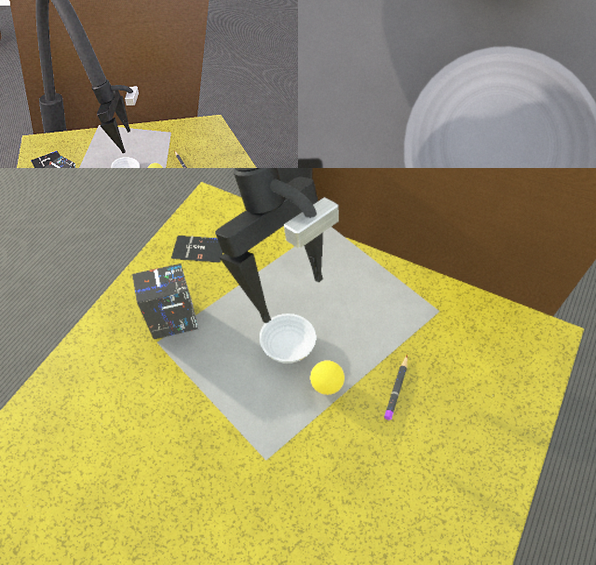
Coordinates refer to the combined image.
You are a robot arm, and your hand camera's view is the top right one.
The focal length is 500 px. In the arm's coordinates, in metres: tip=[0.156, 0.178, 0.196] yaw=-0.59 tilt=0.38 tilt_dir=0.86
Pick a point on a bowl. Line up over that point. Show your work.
Bowl: pixel (505, 139)
Spot straight below the gripper: (477, 136)
Offset right in the image ≈ 0.013 m
Offset up in the image ≈ -0.002 m
Image right, in the arm's axes = (cos(yaw), sin(yaw)) = (cos(-0.59), sin(-0.59)) = (0.831, -0.556)
Image up, in the arm's axes = (-sin(yaw), cos(yaw)) = (0.556, 0.831)
Move = offset right × image right + offset up × image up = 0.013 × (0.831, -0.556) + (-0.002) × (0.556, 0.831) = (0.010, -0.009) m
Target = tip + move = (0.156, 0.178) + (0.010, -0.009) = (0.166, 0.169) m
Length of the move = √(0.010² + (-0.009)²) = 0.013 m
Lined up already (within 0.02 m)? 0.013 < 0.02, so yes
